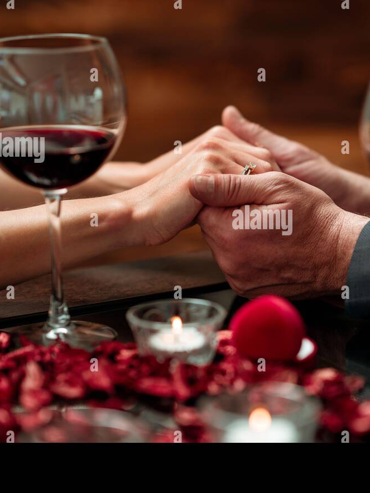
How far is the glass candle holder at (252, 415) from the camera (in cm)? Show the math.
Endpoints: (198, 410), (321, 410)
Actual size ≈ 9.1 cm
Apparent size = 321 − 198 = 123 px
Focal length ≈ 800 px
Depth = focal length × actual size / apparent size = 800 × 9.1 / 123 = 59.2 cm
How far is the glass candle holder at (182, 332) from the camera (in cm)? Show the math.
Endpoints: (125, 317), (226, 317)
Actual size ≈ 9.6 cm
Apparent size = 226 − 125 = 101 px
Depth = focal length × actual size / apparent size = 800 × 9.6 / 101 = 76.0 cm
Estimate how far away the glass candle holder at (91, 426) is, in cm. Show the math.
Endpoints: (19, 434), (149, 434)
Actual size ≈ 9.4 cm
Apparent size = 149 − 19 = 130 px
Depth = focal length × actual size / apparent size = 800 × 9.4 / 130 = 57.8 cm
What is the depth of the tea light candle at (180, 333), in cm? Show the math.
Endpoints: (148, 338), (205, 338)
Actual size ≈ 5.4 cm
Apparent size = 205 − 148 = 57 px
Depth = focal length × actual size / apparent size = 800 × 5.4 / 57 = 75.8 cm
